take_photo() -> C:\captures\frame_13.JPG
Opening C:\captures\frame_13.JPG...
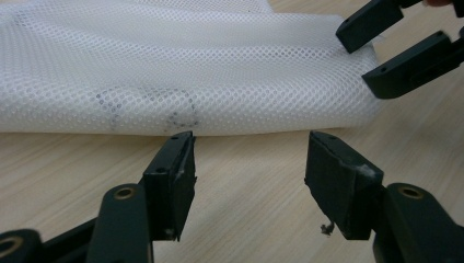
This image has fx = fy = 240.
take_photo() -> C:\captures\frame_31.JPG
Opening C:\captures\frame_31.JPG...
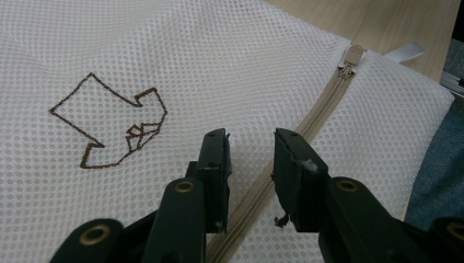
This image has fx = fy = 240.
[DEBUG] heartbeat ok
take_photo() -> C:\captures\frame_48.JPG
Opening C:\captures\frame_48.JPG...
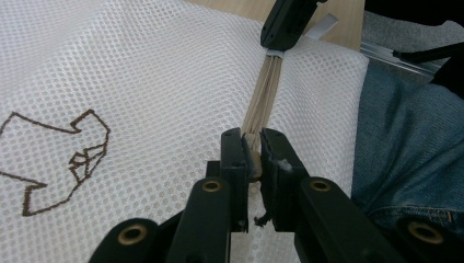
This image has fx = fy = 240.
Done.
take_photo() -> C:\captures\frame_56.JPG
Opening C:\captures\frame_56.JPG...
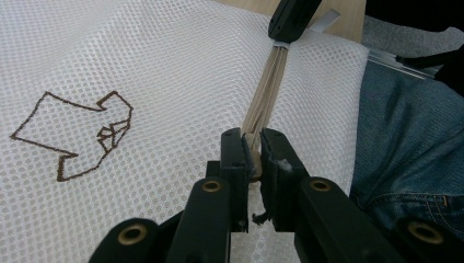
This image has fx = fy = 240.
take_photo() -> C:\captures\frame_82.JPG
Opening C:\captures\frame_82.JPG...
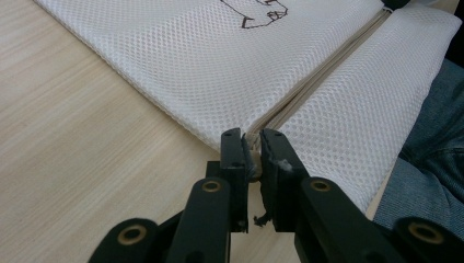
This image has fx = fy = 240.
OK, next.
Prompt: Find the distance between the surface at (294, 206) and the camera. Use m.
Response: 0.078 metres.

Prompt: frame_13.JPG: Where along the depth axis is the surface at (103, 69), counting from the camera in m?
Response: 0.172 metres.

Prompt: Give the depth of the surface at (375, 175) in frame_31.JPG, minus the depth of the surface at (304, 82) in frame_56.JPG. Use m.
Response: -0.039 metres.

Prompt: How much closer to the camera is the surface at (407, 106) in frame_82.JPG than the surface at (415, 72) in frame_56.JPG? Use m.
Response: 1.031 metres.

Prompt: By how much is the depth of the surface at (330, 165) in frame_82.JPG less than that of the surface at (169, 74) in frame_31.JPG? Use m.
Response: 0.023 metres.

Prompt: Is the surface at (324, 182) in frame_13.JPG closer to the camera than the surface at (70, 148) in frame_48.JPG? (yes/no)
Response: Yes.

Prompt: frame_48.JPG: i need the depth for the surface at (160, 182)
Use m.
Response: 0.128 metres.

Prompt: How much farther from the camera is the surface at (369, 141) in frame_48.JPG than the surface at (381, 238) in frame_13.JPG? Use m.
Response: 0.180 metres.

